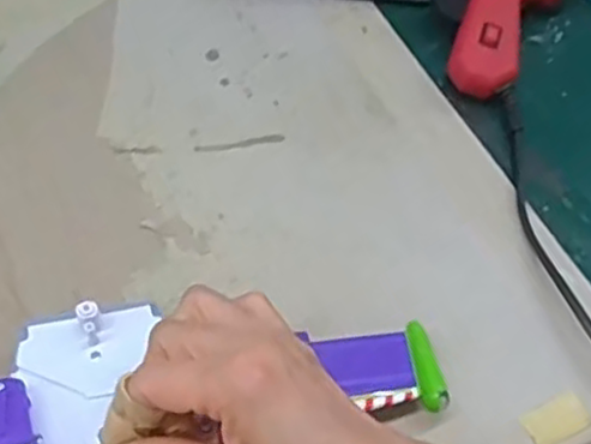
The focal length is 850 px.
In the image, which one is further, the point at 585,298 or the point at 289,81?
the point at 289,81

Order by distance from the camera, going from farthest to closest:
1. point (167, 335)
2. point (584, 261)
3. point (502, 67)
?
1. point (502, 67)
2. point (584, 261)
3. point (167, 335)

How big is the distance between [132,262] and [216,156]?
0.259 feet

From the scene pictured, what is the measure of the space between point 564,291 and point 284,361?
0.173m

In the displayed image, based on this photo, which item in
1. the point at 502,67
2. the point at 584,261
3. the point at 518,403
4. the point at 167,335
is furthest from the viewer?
the point at 502,67

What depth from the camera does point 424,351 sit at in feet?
1.266

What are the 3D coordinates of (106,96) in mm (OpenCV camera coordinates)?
(-107, -70, 480)

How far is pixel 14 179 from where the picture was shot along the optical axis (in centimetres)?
44.6

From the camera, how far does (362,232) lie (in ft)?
1.456

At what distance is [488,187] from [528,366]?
103mm

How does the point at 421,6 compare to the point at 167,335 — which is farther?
the point at 421,6

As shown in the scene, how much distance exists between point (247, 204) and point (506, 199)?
0.135 m

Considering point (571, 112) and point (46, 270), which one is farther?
point (571, 112)

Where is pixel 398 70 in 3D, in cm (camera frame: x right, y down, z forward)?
(5.8, -8.5, 49.8)

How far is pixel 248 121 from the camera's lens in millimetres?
476

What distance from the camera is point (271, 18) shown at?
1.697ft

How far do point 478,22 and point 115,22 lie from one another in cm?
20.8

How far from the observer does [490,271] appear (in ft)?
1.406

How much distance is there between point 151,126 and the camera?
0.470 meters

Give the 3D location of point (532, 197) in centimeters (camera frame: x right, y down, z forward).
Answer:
(12.3, -1.2, 45.6)

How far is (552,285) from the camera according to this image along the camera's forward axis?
42.1 cm

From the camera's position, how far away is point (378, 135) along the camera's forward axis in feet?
1.561

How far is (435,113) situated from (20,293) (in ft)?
0.796
